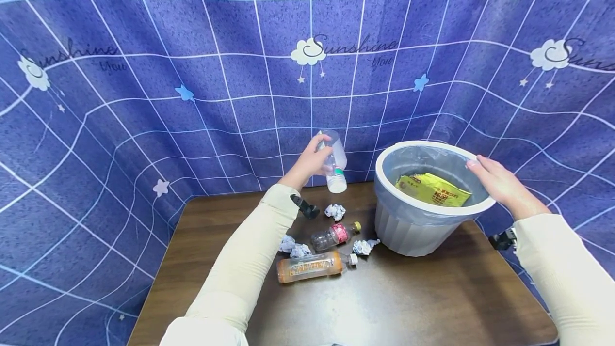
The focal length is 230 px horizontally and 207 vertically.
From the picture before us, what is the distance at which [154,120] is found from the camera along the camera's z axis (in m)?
0.661

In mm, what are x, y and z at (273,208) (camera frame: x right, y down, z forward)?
(-62, 73, 433)

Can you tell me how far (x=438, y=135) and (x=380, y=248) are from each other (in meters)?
0.463

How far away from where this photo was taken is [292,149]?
0.743 meters

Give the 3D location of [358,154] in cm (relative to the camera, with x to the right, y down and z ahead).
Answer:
(17.1, -6.7, 76.8)

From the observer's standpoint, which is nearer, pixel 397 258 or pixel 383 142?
pixel 397 258

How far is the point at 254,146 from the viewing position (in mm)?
706

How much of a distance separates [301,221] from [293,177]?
12.46 inches

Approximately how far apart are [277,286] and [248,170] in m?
0.424

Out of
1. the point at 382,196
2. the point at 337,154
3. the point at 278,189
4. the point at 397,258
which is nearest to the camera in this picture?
the point at 278,189

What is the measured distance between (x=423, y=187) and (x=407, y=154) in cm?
11.1

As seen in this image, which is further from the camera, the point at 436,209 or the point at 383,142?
the point at 383,142

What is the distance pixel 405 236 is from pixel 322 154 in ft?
1.059

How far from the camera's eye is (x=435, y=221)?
1.574 feet

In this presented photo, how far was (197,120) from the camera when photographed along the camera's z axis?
2.162 ft

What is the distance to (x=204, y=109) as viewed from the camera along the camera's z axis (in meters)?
0.620

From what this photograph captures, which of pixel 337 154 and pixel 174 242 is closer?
pixel 337 154

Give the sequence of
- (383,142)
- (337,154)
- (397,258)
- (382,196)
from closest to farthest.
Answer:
(382,196)
(337,154)
(397,258)
(383,142)

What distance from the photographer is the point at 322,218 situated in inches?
31.01

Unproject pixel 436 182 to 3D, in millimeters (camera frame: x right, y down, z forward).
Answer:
(340, 26, 600)

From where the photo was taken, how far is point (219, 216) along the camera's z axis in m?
0.877

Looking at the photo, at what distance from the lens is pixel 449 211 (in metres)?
0.457

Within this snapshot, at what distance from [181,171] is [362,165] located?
62.8 centimetres
